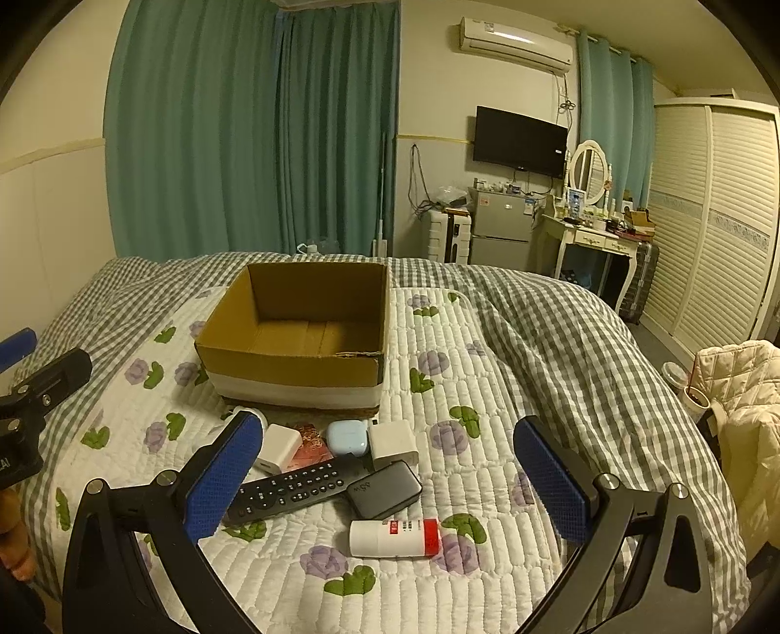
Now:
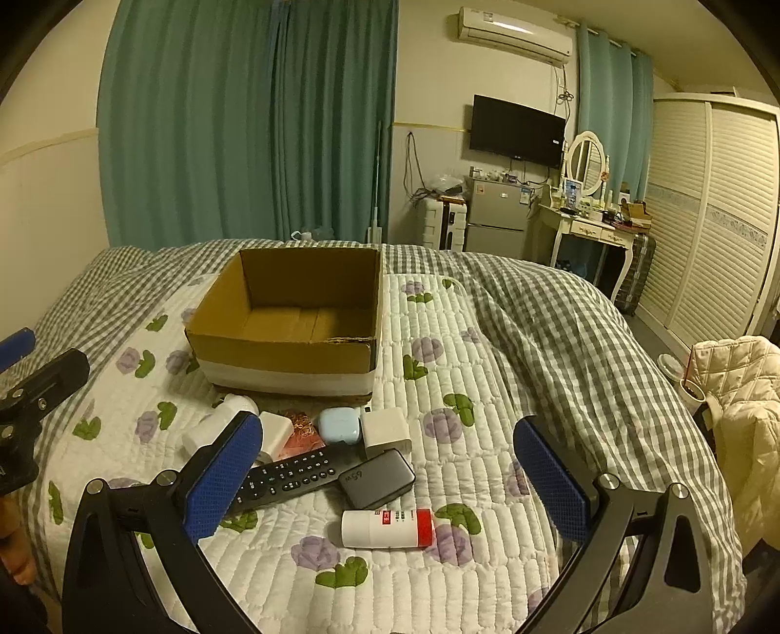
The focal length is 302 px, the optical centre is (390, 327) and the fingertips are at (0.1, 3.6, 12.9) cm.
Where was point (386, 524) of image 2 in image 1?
[393, 533]
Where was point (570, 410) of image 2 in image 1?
[574, 420]
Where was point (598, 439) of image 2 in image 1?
[602, 449]
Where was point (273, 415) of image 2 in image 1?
[282, 428]
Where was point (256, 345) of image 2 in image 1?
[265, 358]
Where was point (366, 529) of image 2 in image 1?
[374, 538]
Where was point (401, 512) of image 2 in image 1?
[409, 522]
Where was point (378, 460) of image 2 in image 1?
[386, 471]
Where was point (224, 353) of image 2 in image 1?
[233, 366]
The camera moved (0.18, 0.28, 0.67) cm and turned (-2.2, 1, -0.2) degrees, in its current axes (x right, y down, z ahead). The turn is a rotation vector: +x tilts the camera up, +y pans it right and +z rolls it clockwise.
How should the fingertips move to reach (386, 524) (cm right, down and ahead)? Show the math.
Same point in image 1: (393, 533)
Lens distortion: too large to triangulate
Depth ≈ 20.7 cm
Right of the camera ≈ -0.3 cm
Down from the camera ≈ 16.0 cm
Offset = (right, down, depth) − fingertips = (-0.3, 16.0, 20.7) − (0.1, 3.6, 12.9) = (-0.4, 12.4, 7.8) cm
Between the fingers? no
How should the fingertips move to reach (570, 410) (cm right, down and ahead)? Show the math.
Same point in image 1: (574, 420)
Lens distortion: too large to triangulate
Depth ≈ 27.0 cm
Right of the camera ≈ 19.2 cm
Down from the camera ≈ 8.8 cm
Offset = (right, down, depth) − fingertips = (19.2, 8.8, 27.0) − (0.1, 3.6, 12.9) = (19.1, 5.2, 14.1) cm
Between the fingers? no
